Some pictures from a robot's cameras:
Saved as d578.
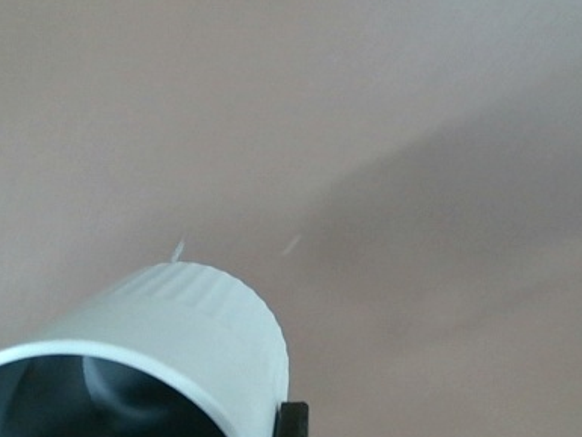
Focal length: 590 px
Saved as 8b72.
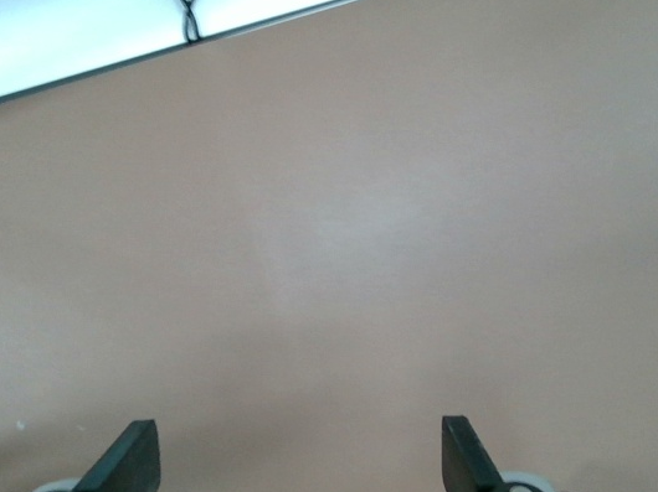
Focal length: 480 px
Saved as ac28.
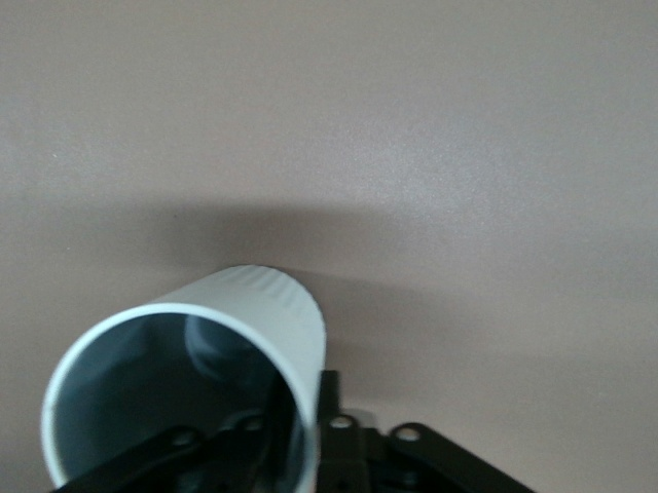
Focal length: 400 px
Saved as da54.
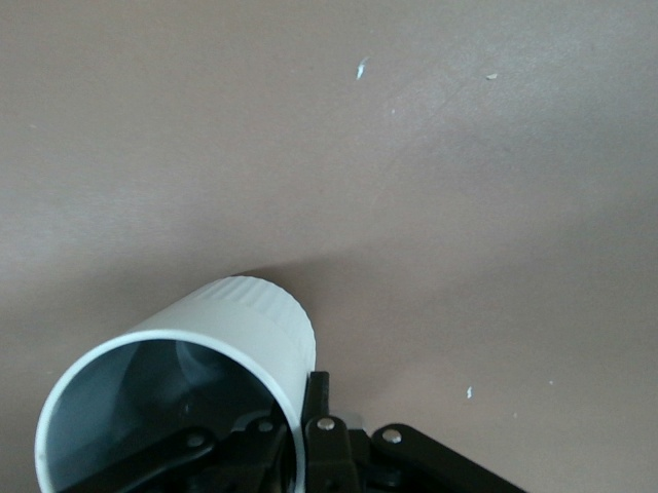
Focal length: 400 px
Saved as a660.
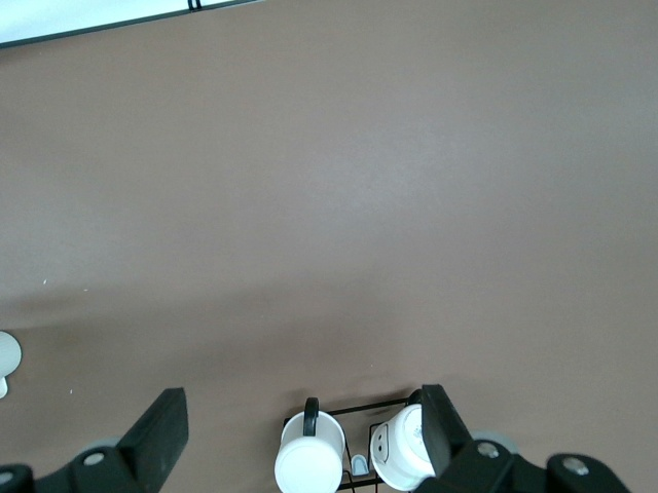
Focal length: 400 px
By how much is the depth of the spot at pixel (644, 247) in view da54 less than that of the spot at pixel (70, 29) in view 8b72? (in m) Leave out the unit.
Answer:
0.341
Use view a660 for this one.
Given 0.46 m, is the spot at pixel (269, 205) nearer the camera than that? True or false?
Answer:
false
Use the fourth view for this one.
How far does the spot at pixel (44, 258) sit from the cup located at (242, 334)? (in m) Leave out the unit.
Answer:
0.146
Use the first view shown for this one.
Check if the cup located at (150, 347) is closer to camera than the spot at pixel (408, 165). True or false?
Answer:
true
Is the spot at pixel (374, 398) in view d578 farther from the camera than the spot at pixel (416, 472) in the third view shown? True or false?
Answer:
true
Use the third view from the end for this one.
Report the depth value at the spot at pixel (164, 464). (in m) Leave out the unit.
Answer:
0.100
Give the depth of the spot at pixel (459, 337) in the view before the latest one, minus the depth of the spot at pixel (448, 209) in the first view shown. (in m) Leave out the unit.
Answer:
-0.103
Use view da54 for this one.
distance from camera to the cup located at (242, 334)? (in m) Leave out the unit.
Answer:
0.129
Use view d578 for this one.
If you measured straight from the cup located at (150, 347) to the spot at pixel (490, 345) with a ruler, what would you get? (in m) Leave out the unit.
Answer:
0.257
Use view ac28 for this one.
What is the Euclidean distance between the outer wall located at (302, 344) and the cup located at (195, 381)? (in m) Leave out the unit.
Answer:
0.080
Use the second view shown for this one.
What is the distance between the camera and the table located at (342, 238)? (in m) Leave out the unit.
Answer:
0.570
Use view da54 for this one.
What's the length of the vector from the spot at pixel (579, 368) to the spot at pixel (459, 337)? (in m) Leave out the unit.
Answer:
0.071
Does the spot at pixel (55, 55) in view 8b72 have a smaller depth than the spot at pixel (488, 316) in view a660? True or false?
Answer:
true
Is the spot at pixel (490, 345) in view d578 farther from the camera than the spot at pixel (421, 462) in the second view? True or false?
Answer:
false
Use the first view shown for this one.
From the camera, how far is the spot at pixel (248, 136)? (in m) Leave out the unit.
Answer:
0.320
